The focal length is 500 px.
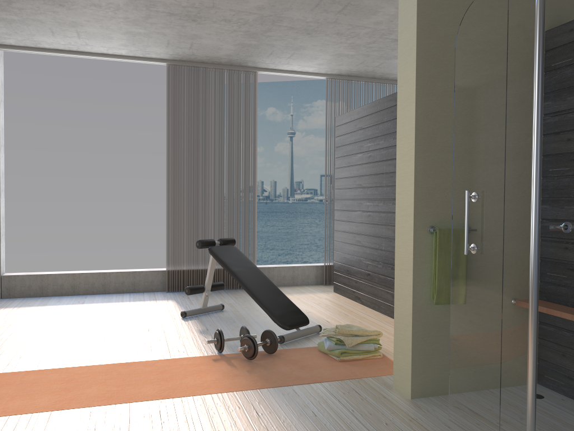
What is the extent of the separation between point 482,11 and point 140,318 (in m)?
3.82

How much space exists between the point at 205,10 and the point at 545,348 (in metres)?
3.74

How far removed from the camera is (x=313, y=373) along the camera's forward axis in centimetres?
321

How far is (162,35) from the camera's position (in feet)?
16.4

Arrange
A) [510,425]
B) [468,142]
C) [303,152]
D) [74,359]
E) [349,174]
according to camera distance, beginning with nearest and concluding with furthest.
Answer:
1. [510,425]
2. [468,142]
3. [74,359]
4. [349,174]
5. [303,152]

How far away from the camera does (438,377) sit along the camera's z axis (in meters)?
2.85

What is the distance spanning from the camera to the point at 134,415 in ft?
8.41

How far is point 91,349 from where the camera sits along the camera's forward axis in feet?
12.1

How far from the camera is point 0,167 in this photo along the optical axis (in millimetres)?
5500

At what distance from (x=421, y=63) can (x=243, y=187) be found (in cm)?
378

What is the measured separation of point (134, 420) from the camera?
8.22 ft

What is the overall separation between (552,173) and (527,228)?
0.24m

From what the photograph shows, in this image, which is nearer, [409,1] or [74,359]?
[409,1]

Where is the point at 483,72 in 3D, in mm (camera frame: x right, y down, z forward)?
(892, -651, 2268)

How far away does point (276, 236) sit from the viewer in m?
36.4

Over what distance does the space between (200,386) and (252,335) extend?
0.85 metres

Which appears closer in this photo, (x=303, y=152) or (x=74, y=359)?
(x=74, y=359)

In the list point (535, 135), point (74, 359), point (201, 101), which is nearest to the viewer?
point (535, 135)

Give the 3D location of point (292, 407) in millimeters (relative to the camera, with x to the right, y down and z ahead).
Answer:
(27, 1032, 2688)

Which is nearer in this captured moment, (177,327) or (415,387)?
(415,387)

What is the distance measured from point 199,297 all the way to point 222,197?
1.27 metres

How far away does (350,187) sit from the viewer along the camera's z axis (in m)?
5.67

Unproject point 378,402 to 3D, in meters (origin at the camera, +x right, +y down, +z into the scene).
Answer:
(0.50, 1.03, 2.76)
